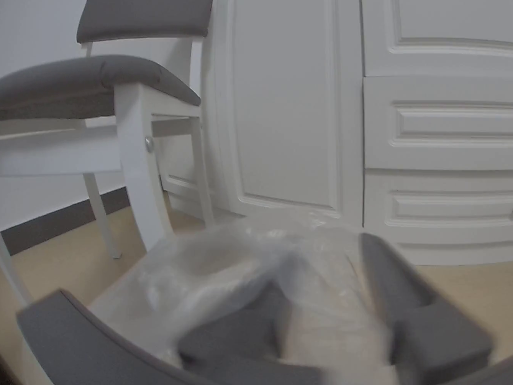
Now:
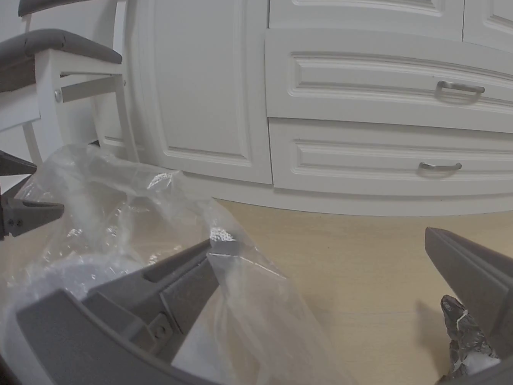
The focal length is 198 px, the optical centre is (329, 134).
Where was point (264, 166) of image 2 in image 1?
[355, 218]
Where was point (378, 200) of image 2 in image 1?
[470, 248]
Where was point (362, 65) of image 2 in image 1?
[462, 113]
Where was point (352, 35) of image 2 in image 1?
[452, 83]
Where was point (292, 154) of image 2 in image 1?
[387, 205]
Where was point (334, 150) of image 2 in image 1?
[431, 199]
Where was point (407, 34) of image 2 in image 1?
[501, 79]
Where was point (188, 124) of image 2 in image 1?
[271, 171]
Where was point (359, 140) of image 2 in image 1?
[458, 189]
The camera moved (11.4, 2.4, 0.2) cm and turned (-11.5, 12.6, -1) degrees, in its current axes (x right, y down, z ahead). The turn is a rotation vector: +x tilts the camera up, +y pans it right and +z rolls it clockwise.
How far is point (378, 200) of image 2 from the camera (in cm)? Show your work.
Same point in image 1: (470, 248)
Lens distortion: too large to triangulate
Depth ≈ 48.4 cm
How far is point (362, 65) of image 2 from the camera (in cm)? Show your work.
Same point in image 1: (462, 113)
Lens distortion: too large to triangulate
Depth ≈ 36.4 cm
